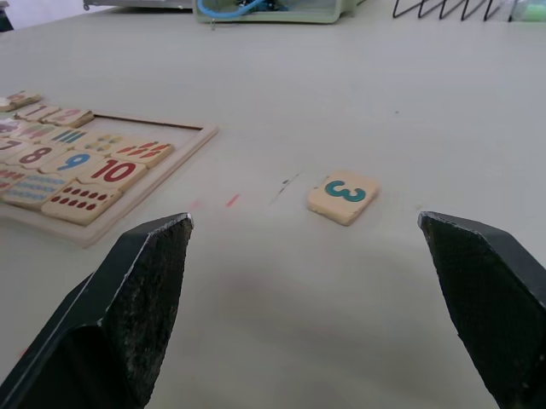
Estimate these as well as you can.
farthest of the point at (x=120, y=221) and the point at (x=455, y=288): the point at (x=120, y=221)
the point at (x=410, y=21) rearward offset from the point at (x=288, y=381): 37 cm
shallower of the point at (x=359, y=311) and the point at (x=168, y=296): the point at (x=168, y=296)
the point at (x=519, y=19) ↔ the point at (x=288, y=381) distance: 53 cm
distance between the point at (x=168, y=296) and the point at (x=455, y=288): 7 cm
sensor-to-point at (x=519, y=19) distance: 42 cm
